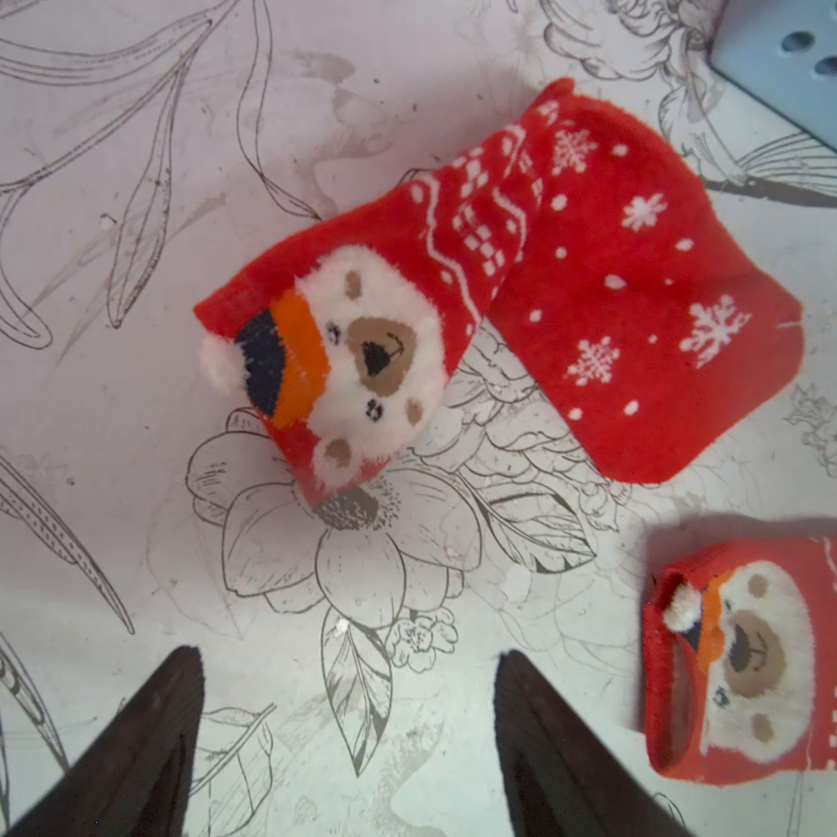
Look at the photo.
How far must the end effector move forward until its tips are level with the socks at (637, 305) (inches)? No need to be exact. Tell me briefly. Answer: Along the tool axis, the socks at (637, 305) sits beyond the tool tip by 4 in.
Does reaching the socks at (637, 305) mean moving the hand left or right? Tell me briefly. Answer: The lateral correction needed for the socks at (637, 305) is to the right.
